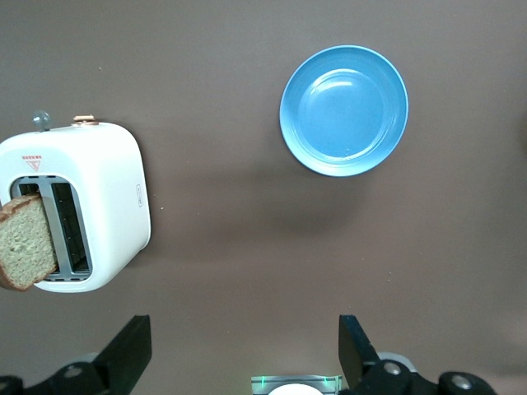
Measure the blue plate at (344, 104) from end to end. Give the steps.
Real size ≈ 19.6 cm
Opposite edges: (344, 46), (344, 175)
Size in the image = 175 - 46 = 129 px
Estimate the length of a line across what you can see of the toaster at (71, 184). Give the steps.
Real size ≈ 21.8 cm
Opposite edges: (55, 128), (102, 285)
Size in the image = √((102 - 55)² + (285 - 128)²) = 164 px
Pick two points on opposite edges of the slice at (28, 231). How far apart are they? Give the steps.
Real size ≈ 11.6 cm
Opposite edges: (28, 194), (28, 287)
Size in the image = 287 - 194 = 93 px
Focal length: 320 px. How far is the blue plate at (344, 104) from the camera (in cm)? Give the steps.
Distance = focal length × real size / size in the image = 320 × 19.6 / 129 = 48.6 cm
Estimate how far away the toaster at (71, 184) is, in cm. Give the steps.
Distance = focal length × real size / size in the image = 320 × 21.8 / 164 = 42.5 cm
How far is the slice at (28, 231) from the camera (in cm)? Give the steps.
Distance = focal length × real size / size in the image = 320 × 11.6 / 93 = 39.9 cm
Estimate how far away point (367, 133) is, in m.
0.518
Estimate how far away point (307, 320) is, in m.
0.639
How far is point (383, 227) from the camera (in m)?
0.575
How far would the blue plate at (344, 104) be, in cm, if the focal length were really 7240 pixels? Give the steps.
Distance = focal length × real size / size in the image = 7240 × 19.6 / 129 = 1100.0 cm
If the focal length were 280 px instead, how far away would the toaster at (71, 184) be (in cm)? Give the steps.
Distance = focal length × real size / size in the image = 280 × 21.8 / 164 = 37.2 cm
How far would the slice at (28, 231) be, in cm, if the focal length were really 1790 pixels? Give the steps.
Distance = focal length × real size / size in the image = 1790 × 11.6 / 93 = 223.3 cm
